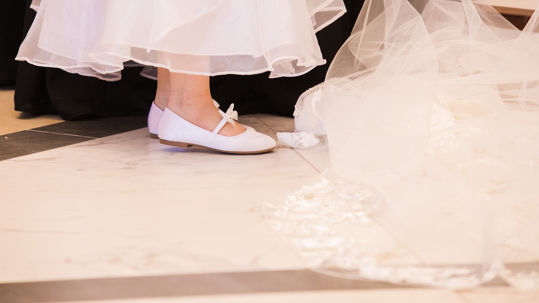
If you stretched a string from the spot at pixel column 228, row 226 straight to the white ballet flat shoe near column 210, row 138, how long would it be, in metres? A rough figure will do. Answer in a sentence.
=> distance from the spot at pixel column 228, row 226 to the white ballet flat shoe near column 210, row 138 is roughly 0.3 m
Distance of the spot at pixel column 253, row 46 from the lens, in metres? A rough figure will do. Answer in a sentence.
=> The depth of the spot at pixel column 253, row 46 is 1.4 m.
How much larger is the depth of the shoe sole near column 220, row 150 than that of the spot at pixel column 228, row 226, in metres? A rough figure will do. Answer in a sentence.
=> The camera's distance to the shoe sole near column 220, row 150 is greater than its distance to the spot at pixel column 228, row 226 by 0.3 m.
